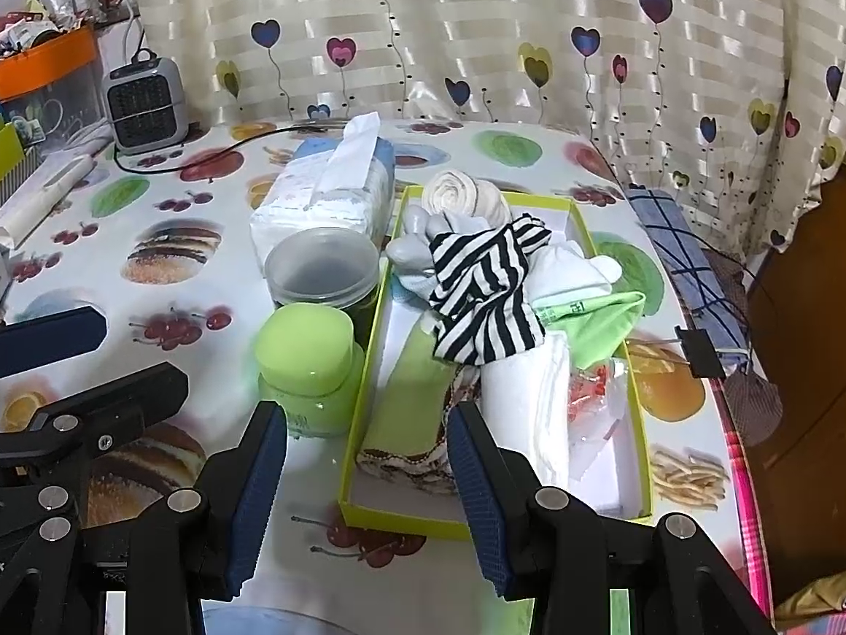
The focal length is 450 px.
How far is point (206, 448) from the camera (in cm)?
24.3
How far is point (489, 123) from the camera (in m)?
0.564
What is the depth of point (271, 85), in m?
0.661
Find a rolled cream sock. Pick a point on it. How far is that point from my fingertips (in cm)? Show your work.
Where the fingertips would meet: pixel (365, 424), depth ≈ 12.9 cm
Rolled cream sock: pixel (461, 195), depth ≈ 29.0 cm
Ahead = object depth − fingertip depth = 29.0 − 12.9 = 16.1 cm
Right of the fingertips ≈ 6.5 cm
Down from the fingertips ≈ -10.7 cm
Distance = √(ahead² + right² + down²) = √(16.1² + 6.5² + (-10.7)²) = 20.4 cm
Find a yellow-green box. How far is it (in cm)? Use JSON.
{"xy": [639, 468], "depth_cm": 18.4}
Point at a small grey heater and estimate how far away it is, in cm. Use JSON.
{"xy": [145, 104], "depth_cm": 53.2}
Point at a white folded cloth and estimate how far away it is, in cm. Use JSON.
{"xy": [534, 403], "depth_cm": 19.6}
